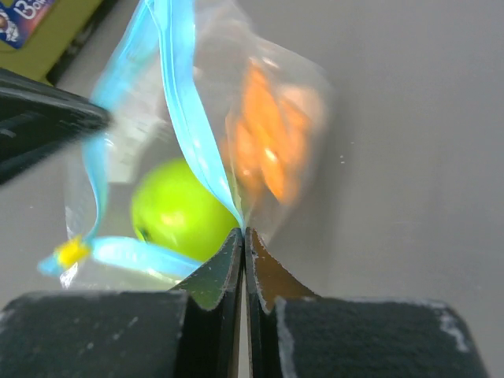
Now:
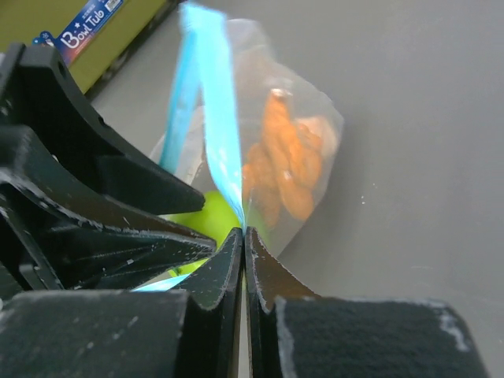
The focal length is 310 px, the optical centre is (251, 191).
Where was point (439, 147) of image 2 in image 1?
[418, 100]
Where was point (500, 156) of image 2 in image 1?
[480, 104]
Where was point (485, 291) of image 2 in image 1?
[466, 241]
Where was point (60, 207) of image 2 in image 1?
moved
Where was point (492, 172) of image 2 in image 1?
[472, 121]
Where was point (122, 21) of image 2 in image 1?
out of view
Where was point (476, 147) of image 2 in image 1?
[456, 97]
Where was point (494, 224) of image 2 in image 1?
[475, 173]
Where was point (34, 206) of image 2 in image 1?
moved
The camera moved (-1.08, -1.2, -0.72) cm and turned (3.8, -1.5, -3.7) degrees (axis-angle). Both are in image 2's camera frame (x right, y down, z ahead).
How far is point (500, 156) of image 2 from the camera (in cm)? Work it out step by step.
Match in image 1: (480, 104)
Lens distortion: small
With the camera's turn undone = (480, 104) rotated by (-3.8, 1.5, 3.7) degrees = (494, 139)
Disparity in y = 139 - 156 = -17 px
Pixels from centre = 139 - 191 = -52 px
Depth = (focal length · move down - pixels from centre · move ahead) / disparity = (310 · (-1.2) - (-52) · (-0.72)) / (-17) = (-372 - 37.44) / (-17) = -409.44 / (-17) = 24.1 cm
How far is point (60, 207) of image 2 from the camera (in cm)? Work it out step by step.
Match in image 1: it moved, so can't triangulate
Estimated depth ≈ 10.1 cm
